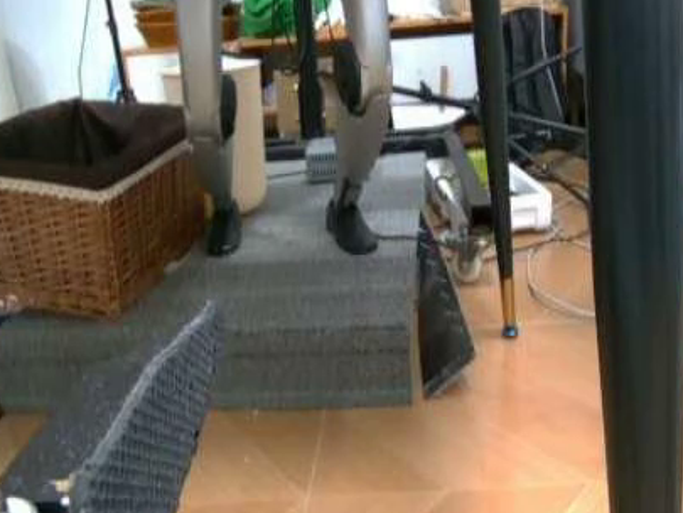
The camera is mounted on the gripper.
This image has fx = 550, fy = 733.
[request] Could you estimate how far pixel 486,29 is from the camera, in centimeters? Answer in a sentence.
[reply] The distance from the camera to pixel 486,29 is 85.8 cm.
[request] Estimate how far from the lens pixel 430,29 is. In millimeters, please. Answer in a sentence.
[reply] The distance from the camera to pixel 430,29 is 2121 mm.
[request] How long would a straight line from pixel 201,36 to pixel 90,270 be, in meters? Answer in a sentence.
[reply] A string stretched from pixel 201,36 to pixel 90,270 would measure 0.358 m.
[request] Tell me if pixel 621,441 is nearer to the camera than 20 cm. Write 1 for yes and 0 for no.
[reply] 0
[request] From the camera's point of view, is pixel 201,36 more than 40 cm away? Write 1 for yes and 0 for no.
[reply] 1
